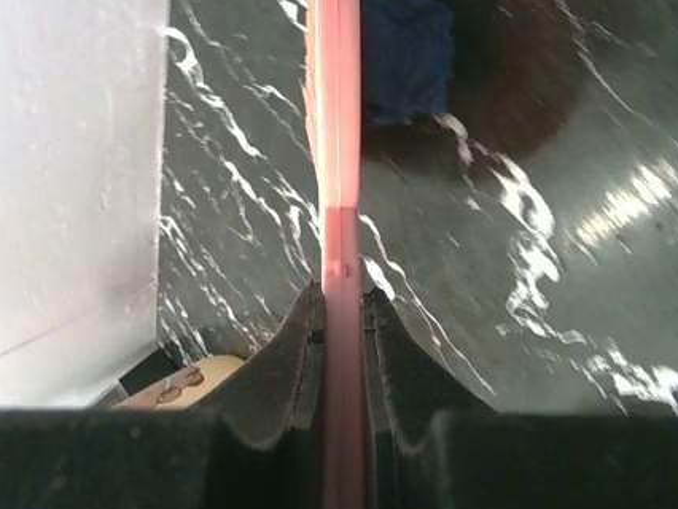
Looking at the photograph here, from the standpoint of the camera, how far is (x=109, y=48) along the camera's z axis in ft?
1.101

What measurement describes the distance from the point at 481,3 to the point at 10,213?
0.356 metres

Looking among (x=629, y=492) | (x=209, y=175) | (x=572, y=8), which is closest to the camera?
(x=629, y=492)

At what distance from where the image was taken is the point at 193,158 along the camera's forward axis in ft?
1.331

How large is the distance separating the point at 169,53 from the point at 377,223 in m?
0.178

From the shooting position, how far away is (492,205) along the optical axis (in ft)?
0.675

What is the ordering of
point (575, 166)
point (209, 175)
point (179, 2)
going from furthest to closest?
point (209, 175) > point (179, 2) > point (575, 166)

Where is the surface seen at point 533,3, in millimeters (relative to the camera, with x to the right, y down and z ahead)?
(51, -65, 157)

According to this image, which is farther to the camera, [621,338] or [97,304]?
[97,304]

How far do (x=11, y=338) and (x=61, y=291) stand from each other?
0.067 metres

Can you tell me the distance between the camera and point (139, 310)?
2.352 feet

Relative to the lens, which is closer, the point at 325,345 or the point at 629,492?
the point at 629,492

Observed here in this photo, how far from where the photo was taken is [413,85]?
0.608ft

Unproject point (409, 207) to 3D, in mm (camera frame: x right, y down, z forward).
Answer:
(28, -19, 243)

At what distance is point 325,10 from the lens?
13.4 centimetres

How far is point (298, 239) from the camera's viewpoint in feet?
1.109

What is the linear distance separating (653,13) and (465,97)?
6.5cm

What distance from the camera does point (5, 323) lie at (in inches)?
21.38

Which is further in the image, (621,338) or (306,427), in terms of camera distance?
(621,338)

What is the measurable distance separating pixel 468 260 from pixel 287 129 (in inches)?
4.40

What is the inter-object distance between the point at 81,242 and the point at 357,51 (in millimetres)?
426

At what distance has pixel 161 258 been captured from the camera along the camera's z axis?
60.2 cm

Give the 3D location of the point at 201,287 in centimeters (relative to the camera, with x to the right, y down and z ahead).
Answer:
(-11.6, 2.7, 53.3)
